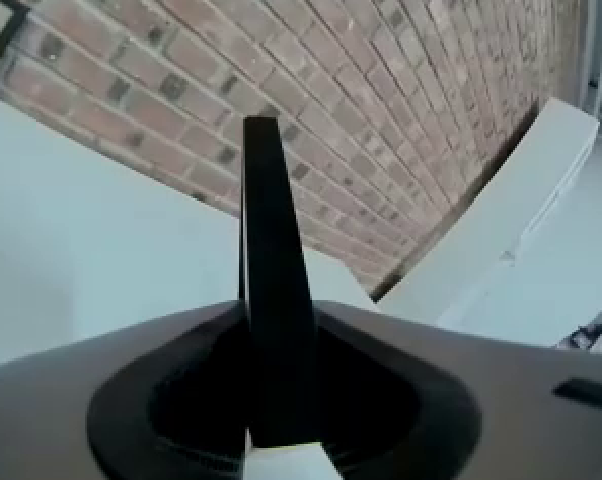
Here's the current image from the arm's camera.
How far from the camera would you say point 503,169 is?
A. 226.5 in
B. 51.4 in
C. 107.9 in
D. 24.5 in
B.
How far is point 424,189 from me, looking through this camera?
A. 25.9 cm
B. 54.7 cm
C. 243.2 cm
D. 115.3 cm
D.
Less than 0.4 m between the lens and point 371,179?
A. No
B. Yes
A.
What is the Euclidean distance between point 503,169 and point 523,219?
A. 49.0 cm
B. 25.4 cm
B.
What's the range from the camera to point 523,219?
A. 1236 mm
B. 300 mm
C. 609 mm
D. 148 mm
A.
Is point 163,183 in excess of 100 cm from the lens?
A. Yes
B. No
B.
